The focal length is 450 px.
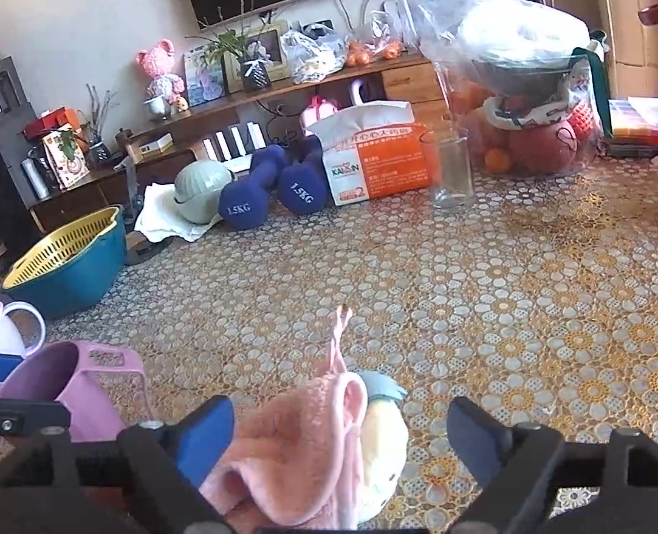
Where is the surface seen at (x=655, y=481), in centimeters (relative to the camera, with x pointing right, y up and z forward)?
(6.3, -4.1, 6.3)

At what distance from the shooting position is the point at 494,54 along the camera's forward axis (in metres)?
0.40

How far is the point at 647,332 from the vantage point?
25.2cm

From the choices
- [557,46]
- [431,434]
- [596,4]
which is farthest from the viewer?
[596,4]

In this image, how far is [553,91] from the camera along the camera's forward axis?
0.43 meters

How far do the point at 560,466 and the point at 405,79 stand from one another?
5.379 ft

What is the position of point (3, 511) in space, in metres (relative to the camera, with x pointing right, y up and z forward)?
(-0.052, -0.037, 0.049)

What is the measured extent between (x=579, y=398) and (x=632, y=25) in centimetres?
162.0

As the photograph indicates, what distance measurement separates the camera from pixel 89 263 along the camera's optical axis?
18.68 inches

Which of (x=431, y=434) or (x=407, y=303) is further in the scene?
(x=407, y=303)

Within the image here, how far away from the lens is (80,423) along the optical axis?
0.704 feet

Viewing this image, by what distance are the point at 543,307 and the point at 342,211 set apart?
0.28 m

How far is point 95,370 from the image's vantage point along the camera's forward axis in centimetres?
23.1

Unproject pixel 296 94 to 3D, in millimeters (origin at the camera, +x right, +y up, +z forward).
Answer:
(-139, 735, 1827)

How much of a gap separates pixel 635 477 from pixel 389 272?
0.33m

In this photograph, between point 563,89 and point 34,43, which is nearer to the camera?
point 563,89

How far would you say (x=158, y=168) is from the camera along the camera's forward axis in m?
1.89

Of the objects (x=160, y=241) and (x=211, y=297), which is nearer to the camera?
(x=211, y=297)

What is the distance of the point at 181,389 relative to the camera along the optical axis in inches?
13.32

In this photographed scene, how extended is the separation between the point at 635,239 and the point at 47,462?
429 mm

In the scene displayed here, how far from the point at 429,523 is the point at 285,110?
1.96 m

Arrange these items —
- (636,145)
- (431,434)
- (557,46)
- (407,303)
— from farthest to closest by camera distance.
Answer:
(636,145) > (557,46) > (407,303) > (431,434)

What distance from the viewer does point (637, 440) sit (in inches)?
2.85
